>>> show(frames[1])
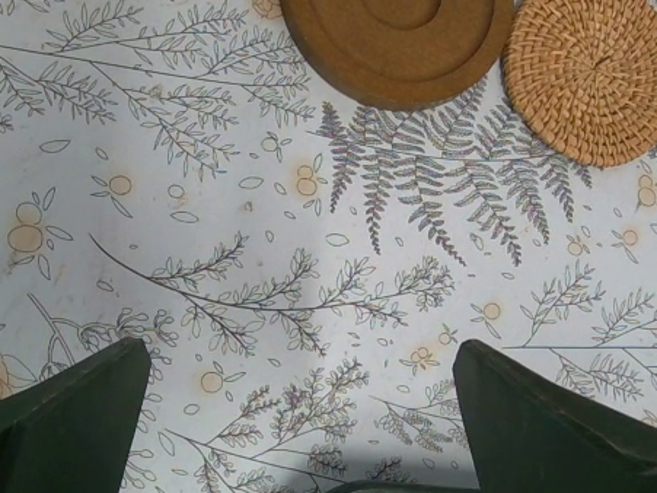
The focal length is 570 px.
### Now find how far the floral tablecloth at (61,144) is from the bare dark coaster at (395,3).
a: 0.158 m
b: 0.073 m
a: 0.158 m

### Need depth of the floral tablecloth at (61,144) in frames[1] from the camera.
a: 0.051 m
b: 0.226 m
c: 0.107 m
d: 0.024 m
b: 0.226 m

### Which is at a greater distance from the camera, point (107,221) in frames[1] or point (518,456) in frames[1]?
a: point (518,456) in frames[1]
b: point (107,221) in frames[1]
b: point (107,221) in frames[1]

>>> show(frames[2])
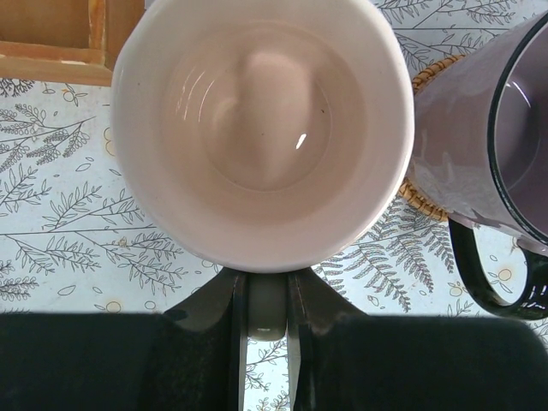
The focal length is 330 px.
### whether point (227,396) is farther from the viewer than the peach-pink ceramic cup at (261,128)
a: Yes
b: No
b: No

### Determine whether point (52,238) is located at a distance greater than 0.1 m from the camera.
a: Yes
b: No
a: Yes

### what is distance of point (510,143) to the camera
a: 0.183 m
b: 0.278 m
a: 0.183 m

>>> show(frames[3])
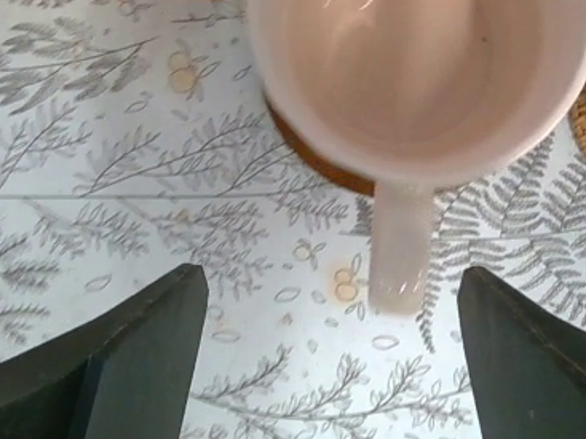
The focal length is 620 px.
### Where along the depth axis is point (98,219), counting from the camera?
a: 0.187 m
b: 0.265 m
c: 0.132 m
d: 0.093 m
b: 0.265 m

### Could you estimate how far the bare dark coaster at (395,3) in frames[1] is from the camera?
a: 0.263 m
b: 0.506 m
a: 0.263 m

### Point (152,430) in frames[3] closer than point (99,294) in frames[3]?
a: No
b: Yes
b: Yes

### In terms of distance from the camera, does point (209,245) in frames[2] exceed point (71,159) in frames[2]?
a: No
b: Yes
a: No

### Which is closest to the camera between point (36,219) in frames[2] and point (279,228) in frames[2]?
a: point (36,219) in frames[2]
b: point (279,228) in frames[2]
b: point (279,228) in frames[2]

